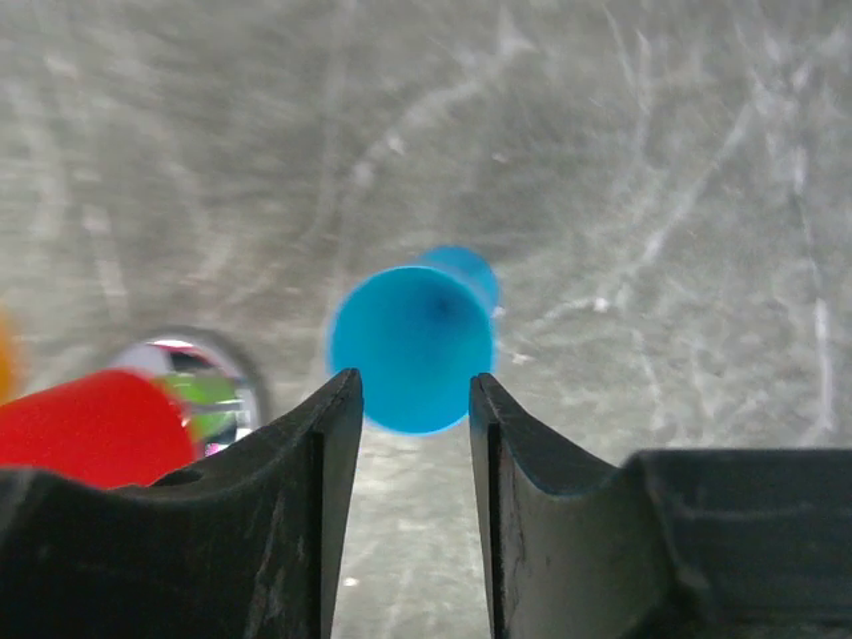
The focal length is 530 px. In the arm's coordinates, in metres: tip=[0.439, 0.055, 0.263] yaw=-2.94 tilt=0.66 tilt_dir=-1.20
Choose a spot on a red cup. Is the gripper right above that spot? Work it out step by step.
Red cup: pixel (104, 429)
Where the gripper would land: (475, 261)
Error right in the image: about -0.144 m
Error up in the image: about -0.047 m
Image right, in the arm's axes = (cos(yaw), sin(yaw)) = (cos(-2.94), sin(-2.94)) = (-0.980, -0.200)
Image up, in the arm's axes = (-sin(yaw), cos(yaw)) = (0.200, -0.980)
Move = error right * image right + error up * image up = -0.144 * (-0.980, -0.200) + (-0.047) * (0.200, -0.980) = (0.132, 0.075) m
Target = tip + move = (0.439, 0.055) + (0.132, 0.075) = (0.571, 0.130) m
Length of the move = sqrt(0.132^2 + 0.075^2) = 0.152 m
Lined up (within 0.02 m)? 0.152 >= 0.02, so no
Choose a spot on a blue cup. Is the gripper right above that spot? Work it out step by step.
Blue cup: pixel (382, 325)
Where the gripper would land: (475, 261)
Error right in the image: about -0.043 m
Error up in the image: about -0.019 m
Image right, in the arm's axes = (cos(yaw), sin(yaw)) = (cos(-2.94), sin(-2.94)) = (-0.980, -0.200)
Image up, in the arm's axes = (-sin(yaw), cos(yaw)) = (0.200, -0.980)
Move = error right * image right + error up * image up = -0.043 * (-0.980, -0.200) + (-0.019) * (0.200, -0.980) = (0.038, 0.027) m
Target = tip + move = (0.439, 0.055) + (0.038, 0.027) = (0.477, 0.082) m
Length of the move = sqrt(0.038^2 + 0.027^2) = 0.047 m
Lined up (within 0.02 m)? 0.047 >= 0.02, so no
